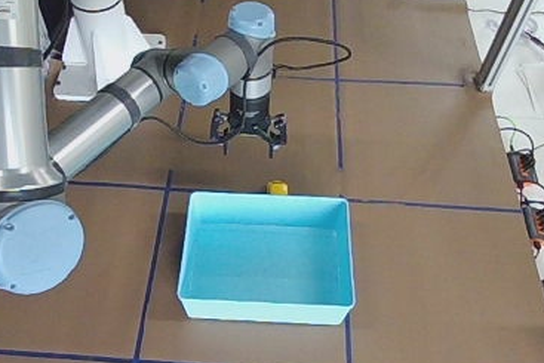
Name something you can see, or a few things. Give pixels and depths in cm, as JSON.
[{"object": "black power strip", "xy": [540, 230], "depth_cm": 127.6}, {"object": "white folded cloth", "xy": [543, 88], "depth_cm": 159.2}]
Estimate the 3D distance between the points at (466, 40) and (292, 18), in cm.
49.9
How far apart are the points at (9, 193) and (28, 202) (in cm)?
2.2
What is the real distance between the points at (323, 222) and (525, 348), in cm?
45.4
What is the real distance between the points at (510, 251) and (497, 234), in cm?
4.5
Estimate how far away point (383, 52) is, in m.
1.53
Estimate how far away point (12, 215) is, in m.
0.61
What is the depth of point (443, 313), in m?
1.08
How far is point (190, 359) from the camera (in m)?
1.03
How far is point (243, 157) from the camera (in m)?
1.30
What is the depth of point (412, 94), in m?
1.44
